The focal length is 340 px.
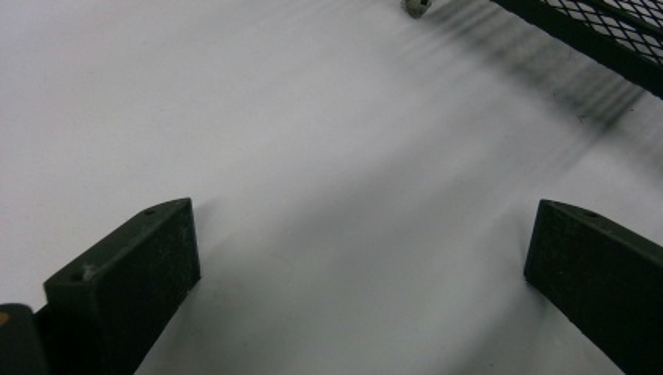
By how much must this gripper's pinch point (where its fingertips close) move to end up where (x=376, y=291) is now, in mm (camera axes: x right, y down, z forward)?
(5, 29, 4)

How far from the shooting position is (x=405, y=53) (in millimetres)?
167

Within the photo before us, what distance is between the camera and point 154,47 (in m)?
0.159

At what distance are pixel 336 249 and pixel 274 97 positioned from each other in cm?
7.3

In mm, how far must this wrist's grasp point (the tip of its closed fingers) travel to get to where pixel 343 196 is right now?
20

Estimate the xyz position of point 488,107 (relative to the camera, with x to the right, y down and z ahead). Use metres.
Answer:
(0.073, -0.037, 0.155)

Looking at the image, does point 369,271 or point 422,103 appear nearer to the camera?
point 369,271

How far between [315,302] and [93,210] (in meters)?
0.088

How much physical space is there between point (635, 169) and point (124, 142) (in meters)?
0.215

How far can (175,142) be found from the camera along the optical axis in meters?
0.138

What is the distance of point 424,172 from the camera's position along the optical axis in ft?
0.453

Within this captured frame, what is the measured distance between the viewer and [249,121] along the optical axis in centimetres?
14.4

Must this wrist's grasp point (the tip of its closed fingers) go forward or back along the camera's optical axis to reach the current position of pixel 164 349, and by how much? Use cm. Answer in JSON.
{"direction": "back", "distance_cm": 2.7}

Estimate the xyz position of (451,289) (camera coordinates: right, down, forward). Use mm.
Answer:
(43, 36, 118)

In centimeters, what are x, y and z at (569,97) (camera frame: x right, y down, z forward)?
(11.5, -4.3, 16.0)

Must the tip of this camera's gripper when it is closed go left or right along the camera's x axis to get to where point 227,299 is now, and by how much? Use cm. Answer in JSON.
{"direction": "left", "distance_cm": 4.2}

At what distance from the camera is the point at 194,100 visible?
148 millimetres

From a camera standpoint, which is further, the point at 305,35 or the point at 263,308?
the point at 305,35

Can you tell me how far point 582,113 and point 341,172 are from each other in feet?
0.390

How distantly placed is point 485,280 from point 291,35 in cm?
14.1

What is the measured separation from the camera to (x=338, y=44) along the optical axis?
0.548 ft

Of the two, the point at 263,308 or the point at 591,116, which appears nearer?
the point at 263,308

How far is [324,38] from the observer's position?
168 millimetres

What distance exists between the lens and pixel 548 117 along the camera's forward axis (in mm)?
154

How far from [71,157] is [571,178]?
0.204 metres
